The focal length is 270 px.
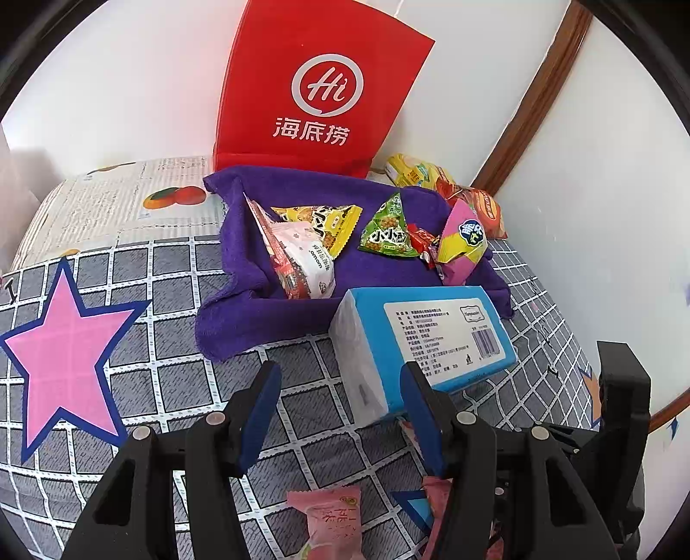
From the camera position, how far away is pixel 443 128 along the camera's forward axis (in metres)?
0.470

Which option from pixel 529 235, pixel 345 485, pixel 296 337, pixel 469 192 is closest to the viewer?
pixel 345 485

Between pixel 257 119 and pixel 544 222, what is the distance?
704mm

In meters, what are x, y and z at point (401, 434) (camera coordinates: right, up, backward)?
(0.049, -0.107, -0.187)

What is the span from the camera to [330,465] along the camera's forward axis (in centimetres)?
15.7

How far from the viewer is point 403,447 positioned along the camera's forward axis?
18.2 centimetres

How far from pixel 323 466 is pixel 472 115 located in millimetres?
702

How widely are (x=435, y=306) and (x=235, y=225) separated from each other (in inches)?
7.18

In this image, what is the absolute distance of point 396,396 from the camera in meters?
0.147

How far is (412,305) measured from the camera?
19.1 cm

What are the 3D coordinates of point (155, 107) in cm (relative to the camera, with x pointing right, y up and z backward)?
(-26.5, 27.5, -23.2)

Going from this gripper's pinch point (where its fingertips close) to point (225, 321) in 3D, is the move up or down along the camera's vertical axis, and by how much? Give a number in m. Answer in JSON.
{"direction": "up", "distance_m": 0.020}

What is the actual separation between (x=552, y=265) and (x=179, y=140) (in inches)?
33.79

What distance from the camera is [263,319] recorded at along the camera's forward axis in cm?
17.6

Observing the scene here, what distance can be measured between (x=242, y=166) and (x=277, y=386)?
27.1 cm

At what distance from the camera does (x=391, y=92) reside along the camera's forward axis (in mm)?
257

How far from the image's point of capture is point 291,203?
1.012 feet

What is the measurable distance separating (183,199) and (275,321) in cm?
21.4

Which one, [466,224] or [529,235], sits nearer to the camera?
[466,224]

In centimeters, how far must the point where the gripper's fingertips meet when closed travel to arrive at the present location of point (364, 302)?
6.0

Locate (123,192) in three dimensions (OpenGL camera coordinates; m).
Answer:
(-0.279, 0.138, -0.236)

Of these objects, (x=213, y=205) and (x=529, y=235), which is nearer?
(x=213, y=205)

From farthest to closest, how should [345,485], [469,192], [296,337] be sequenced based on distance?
[469,192], [296,337], [345,485]

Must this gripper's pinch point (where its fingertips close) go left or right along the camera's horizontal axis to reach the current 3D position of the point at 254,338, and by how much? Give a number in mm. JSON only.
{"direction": "left", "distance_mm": 62}

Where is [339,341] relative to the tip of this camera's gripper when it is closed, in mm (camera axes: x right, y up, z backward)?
(0, 3, -70)

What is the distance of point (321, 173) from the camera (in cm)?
32.1

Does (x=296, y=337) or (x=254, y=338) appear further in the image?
(x=296, y=337)
